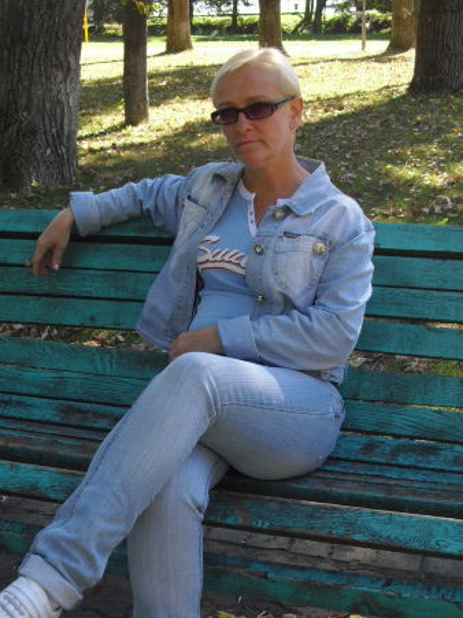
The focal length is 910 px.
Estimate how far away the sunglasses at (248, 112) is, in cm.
191.5
